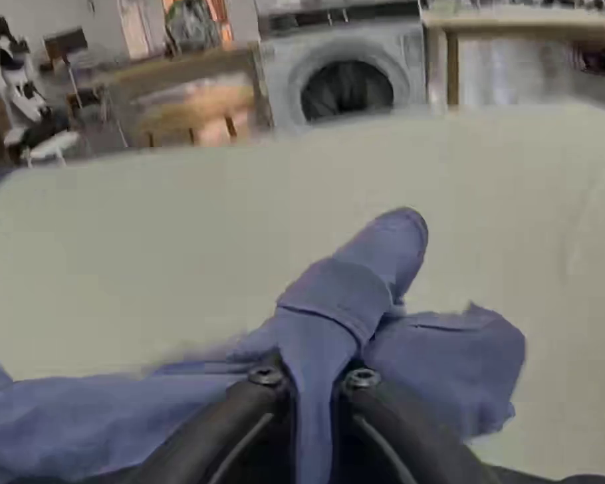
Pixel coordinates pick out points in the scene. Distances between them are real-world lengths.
What distance is there between point <80, 52> and point <280, 29>? No need to be exact.
Answer:
around 508 cm
Quick check: how far is point <508, 227> from point <346, 12>? No need to be exact.
Answer:
around 102 cm
Of the two, point <6, 12> and point <346, 12>, which is closest to the camera?
Answer:
point <346, 12>
What's the camera's distance to point <280, 29>? No need to be exact.
Answer:
around 118 cm
Nearer to camera: point <80, 52>, or point <349, 191>?
Answer:
point <349, 191>
I need to know: is point <508, 227> nearer the camera than point <494, 32> is? (Y/N)
Answer:
Y
